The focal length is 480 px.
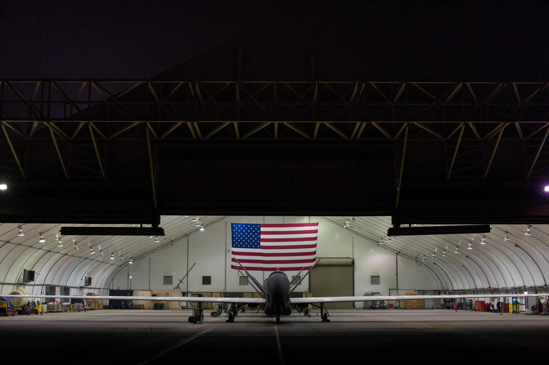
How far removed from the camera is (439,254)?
54938mm

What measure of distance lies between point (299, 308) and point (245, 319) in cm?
1641

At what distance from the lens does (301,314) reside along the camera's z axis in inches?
1895

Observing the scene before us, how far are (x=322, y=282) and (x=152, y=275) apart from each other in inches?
912

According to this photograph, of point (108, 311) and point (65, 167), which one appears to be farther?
point (108, 311)

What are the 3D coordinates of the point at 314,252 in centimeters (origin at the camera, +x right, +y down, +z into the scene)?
(302, 534, 3641)

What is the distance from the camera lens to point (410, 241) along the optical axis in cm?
5438

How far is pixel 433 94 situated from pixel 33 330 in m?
20.7

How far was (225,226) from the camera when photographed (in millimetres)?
64875

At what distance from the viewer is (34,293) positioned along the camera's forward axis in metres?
44.5

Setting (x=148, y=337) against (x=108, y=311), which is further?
(x=108, y=311)

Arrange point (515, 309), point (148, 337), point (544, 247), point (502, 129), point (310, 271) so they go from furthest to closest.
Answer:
point (310, 271)
point (515, 309)
point (544, 247)
point (148, 337)
point (502, 129)

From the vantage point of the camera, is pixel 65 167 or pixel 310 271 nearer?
pixel 65 167

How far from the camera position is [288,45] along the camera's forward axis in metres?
17.4

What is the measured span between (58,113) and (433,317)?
105 feet

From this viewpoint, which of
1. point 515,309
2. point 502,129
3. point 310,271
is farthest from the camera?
point 310,271

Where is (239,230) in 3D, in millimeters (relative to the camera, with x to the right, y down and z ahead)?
(-2775, 3757, 37562)

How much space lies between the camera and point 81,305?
55125mm

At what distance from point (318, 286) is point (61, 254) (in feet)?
108

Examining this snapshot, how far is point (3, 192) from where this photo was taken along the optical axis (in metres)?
17.4

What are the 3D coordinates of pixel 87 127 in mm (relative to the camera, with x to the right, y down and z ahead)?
(-7050, -2066, 17969)

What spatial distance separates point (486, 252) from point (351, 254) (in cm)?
2137

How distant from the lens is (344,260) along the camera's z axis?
213 feet
